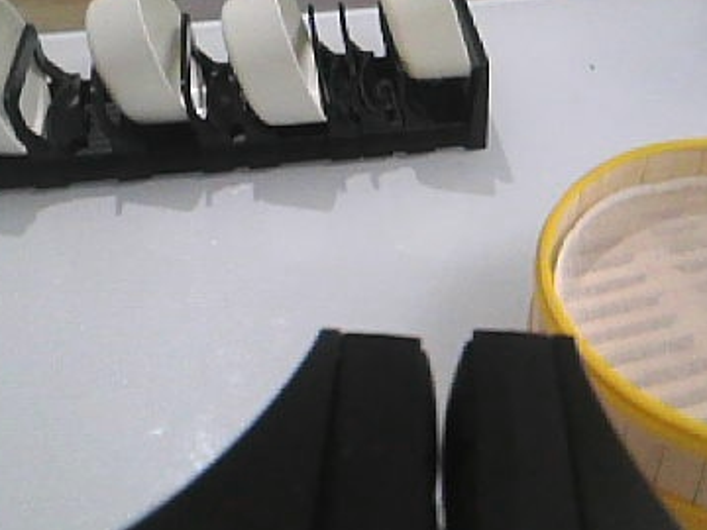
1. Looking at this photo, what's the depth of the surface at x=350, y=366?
106 mm.
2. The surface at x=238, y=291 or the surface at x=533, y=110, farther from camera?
The surface at x=533, y=110.
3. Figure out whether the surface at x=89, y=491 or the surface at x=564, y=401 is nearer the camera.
The surface at x=564, y=401.
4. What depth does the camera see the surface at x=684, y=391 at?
444 mm.
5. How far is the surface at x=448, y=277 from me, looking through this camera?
638 mm.
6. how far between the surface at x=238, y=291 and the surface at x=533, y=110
290 mm.
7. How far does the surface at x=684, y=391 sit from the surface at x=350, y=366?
375 mm.
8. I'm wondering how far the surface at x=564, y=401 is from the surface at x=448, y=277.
541 mm.
